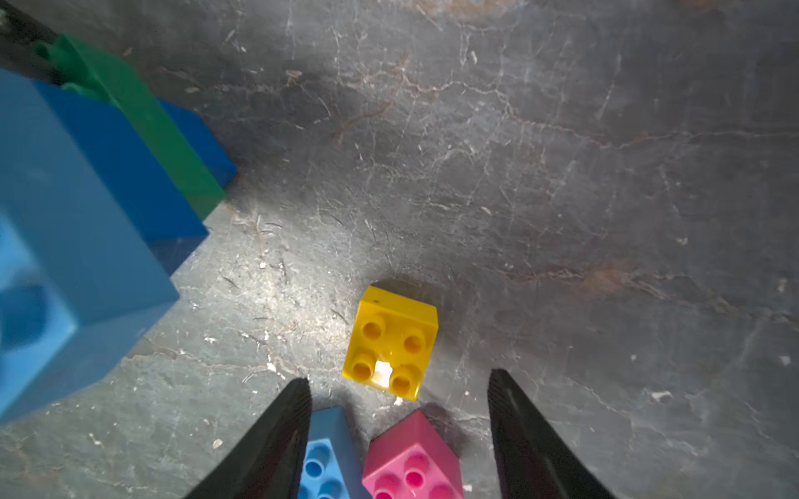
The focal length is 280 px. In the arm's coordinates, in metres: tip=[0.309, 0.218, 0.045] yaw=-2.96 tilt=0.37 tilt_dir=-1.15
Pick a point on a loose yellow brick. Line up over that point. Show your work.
Loose yellow brick: pixel (391, 341)
Going straight down, the gripper lands at: (398, 378)
Error right in the picture ≈ -0.003 m
Error up in the picture ≈ 0.013 m
Picture right, in the arm's axes = (cos(yaw), sin(yaw)) = (cos(-2.96), sin(-2.96)) = (-0.984, -0.181)
Picture up, in the arm's axes = (-sin(yaw), cos(yaw)) = (0.181, -0.984)
Move = error right × picture right + error up × picture up = -0.003 × (-0.984, -0.181) + 0.013 × (0.181, -0.984) = (0.005, -0.012) m
Target = tip + move = (0.309, 0.218) + (0.005, -0.012) = (0.314, 0.206) m
Distance to move = √(0.005² + (-0.012)²) = 0.013 m
Lined up to begin with (within 0.02 m)? 0.013 < 0.02, so yes
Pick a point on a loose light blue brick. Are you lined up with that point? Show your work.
Loose light blue brick: pixel (329, 453)
Going straight down, the gripper lands at: (398, 378)
Error right in the picture ≈ -0.030 m
Error up in the picture ≈ -0.038 m
Picture right, in the arm's axes = (cos(yaw), sin(yaw)) = (cos(-2.96), sin(-2.96)) = (-0.984, -0.181)
Picture up, in the arm's axes = (-sin(yaw), cos(yaw)) = (0.181, -0.984)
Move = error right × picture right + error up × picture up = -0.030 × (-0.984, -0.181) + (-0.038) × (0.181, -0.984) = (0.023, 0.043) m
Target = tip + move = (0.309, 0.218) + (0.023, 0.043) = (0.332, 0.261) m
Distance to move = √(0.023² + 0.043²) = 0.049 m
Lined up (within 0.02 m)? 0.049 ≥ 0.02, so no
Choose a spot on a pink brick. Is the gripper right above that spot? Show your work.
Pink brick: pixel (411, 458)
Going straight down, the gripper lands at: (398, 378)
Error right in the picture ≈ 0.006 m
Error up in the picture ≈ -0.036 m
Picture right, in the arm's axes = (cos(yaw), sin(yaw)) = (cos(-2.96), sin(-2.96)) = (-0.984, -0.181)
Picture up, in the arm's axes = (-sin(yaw), cos(yaw)) = (0.181, -0.984)
Move = error right × picture right + error up × picture up = 0.006 × (-0.984, -0.181) + (-0.036) × (0.181, -0.984) = (-0.012, 0.034) m
Target = tip + move = (0.309, 0.218) + (-0.012, 0.034) = (0.297, 0.252) m
Distance to move = √((-0.012)² + 0.034²) = 0.036 m
Lined up (within 0.02 m)? 0.036 ≥ 0.02, so no
